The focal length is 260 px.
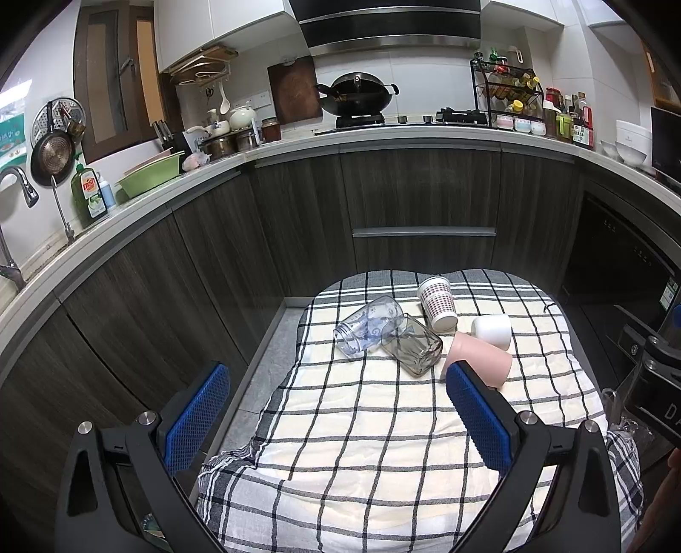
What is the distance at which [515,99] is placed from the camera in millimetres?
822

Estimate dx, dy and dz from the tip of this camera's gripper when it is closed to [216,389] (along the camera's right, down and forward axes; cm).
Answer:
(-4.9, 0.6, -3.7)

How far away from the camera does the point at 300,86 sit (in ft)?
3.705

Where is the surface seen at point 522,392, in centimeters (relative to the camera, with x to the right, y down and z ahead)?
(30.7, 17.2, 33.0)

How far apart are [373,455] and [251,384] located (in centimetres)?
82.8

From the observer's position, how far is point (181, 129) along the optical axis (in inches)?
46.86

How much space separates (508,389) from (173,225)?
0.854 m

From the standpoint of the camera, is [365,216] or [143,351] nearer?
[143,351]

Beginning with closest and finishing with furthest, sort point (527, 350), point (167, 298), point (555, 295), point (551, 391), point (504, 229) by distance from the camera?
point (551, 391) → point (527, 350) → point (167, 298) → point (504, 229) → point (555, 295)

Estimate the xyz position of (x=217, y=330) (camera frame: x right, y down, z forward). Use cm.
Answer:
(-40.3, 13.8, 80.8)

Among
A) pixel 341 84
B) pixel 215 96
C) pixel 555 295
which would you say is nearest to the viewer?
pixel 341 84

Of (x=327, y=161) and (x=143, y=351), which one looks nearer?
(x=143, y=351)

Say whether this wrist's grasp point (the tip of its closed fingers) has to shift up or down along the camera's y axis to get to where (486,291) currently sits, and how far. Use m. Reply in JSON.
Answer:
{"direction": "up", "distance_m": 0.029}

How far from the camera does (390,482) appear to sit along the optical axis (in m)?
0.272

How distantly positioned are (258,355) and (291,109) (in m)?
1.322

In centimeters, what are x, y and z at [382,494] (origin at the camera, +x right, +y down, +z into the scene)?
(5.8, 26.7, 25.9)

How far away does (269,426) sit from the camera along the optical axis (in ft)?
1.213

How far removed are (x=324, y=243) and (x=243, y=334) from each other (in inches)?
19.85

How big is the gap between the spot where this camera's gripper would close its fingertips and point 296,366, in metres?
0.363

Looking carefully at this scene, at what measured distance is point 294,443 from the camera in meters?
0.342

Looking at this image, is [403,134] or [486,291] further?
[403,134]

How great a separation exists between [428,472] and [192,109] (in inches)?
75.60

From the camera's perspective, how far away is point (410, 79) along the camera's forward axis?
40.10 inches

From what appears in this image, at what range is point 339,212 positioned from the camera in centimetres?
100.2

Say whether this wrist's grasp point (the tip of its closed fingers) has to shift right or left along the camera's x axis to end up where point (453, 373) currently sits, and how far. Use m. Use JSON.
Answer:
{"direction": "right", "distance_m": 0.051}

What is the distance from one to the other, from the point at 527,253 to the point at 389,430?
3.330ft

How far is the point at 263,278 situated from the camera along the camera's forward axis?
1.120 m
